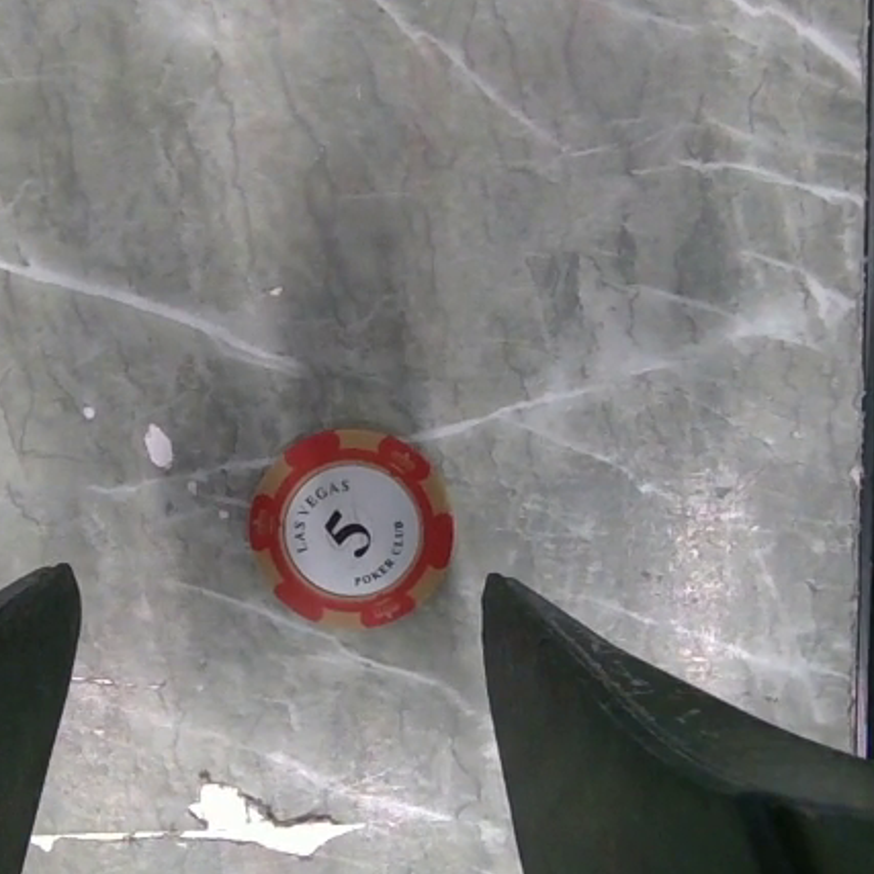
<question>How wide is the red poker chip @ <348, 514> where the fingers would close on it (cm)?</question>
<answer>~4.0 cm</answer>
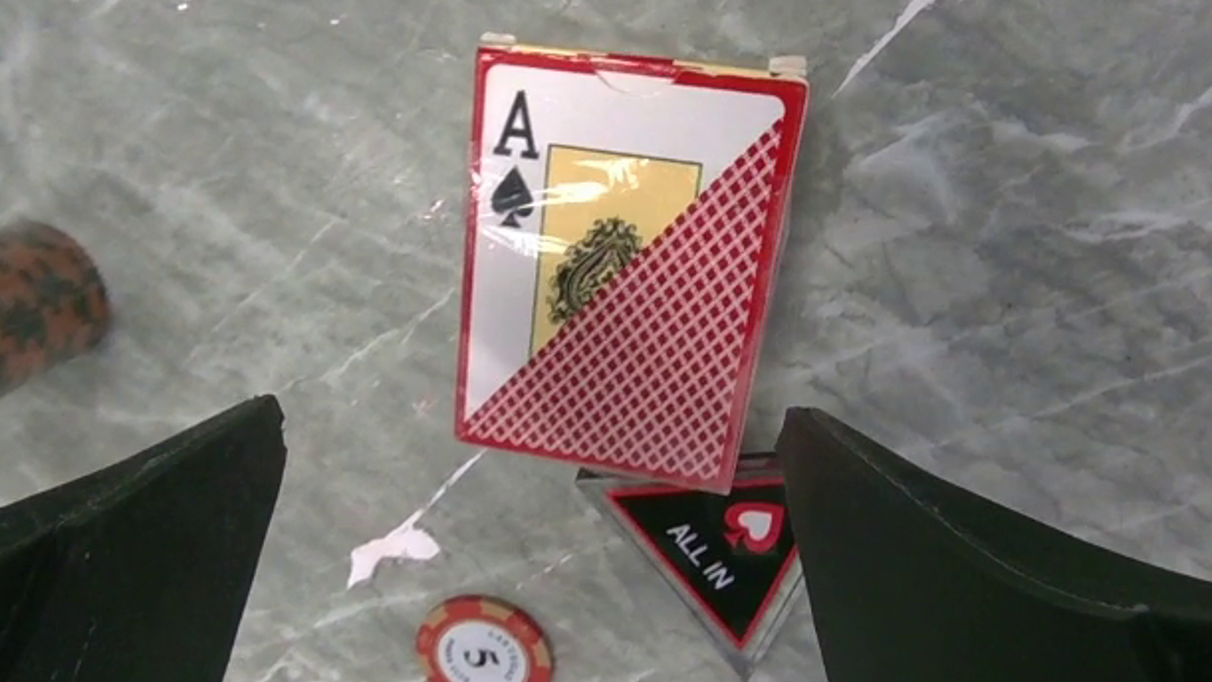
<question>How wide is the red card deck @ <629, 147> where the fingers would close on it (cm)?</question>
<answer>~6.4 cm</answer>
